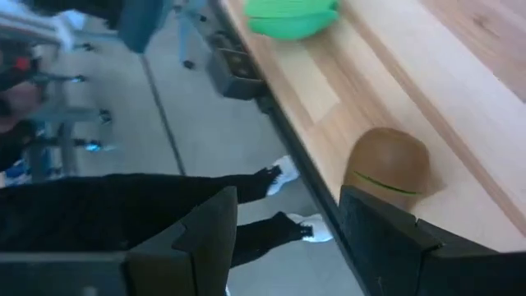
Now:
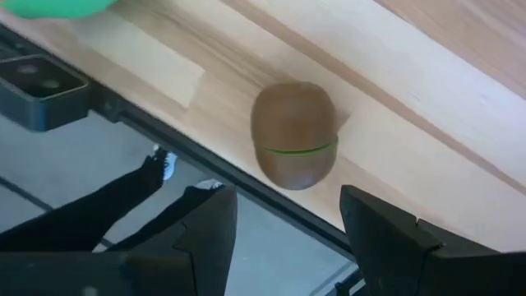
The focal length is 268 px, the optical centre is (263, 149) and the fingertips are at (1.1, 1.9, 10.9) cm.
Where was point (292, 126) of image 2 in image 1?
[385, 163]
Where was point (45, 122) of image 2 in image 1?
[228, 91]
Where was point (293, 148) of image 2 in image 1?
[376, 178]
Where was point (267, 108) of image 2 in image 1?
[369, 139]
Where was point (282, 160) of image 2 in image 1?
[361, 183]
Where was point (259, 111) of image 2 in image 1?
[362, 139]
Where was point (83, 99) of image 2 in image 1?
[254, 89]
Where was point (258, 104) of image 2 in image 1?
[364, 136]
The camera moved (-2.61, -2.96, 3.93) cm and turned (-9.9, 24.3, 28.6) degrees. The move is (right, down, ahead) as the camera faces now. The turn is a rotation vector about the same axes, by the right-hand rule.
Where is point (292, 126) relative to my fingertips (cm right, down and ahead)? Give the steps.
Same point in image 1: (385, 163)
Lens distortion: small
With the camera's turn undone = (385, 163) rotated by (9.9, -24.3, -28.6) degrees = (250, 89)
Shift in x = 250 - 292 = -42 px
Pixels from centre = 250 - 263 = -13 px
Depth = (focal length * move right - pixels from centre * move ahead) / shift = (268 * (-2.61) - (-13) * 3.93) / (-42) = (-699.48 - (-51.09)) / (-42) = -648.39 / (-42) = 15.4 cm
Right of the camera = (x - centre x) * depth / focal length = (292 - 263) * 15.4 / 268 = 1.7 cm
Down from the camera = (y - centre y) * depth / focal length = (126 - 149) * 15.4 / 268 = -1.3 cm
From the fingertips = (right, down, depth) - fingertips = (1.7, -1.3, 15.4) - (1.1, 1.9, 10.9) = (0.6, -3.2, 4.5) cm
Between the fingers? no
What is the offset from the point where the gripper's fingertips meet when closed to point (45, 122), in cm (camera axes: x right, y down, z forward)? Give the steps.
Same point in image 1: (228, 91)
Lens distortion: small
With the camera's turn undone = (228, 91) rotated by (9.9, -24.3, -28.6) degrees = (51, 88)
Shift in y = 88 - 122 = -34 px
Pixels from centre = 88 - 149 = -61 px
Depth = (focal length * move down - pixels from centre * move ahead) / shift = (268 * (-2.96) - (-61) * 3.93) / (-34) = (-793.28 - (-239.73)) / (-34) = -553.55 / (-34) = 16.3 cm
Right of the camera: about -13.5 cm
Down from the camera: about -1.7 cm
From the fingertips = (right, down, depth) - fingertips = (-13.5, -1.7, 16.3) - (1.1, 1.9, 10.9) = (-14.6, -3.6, 5.4) cm
Between the fingers? no
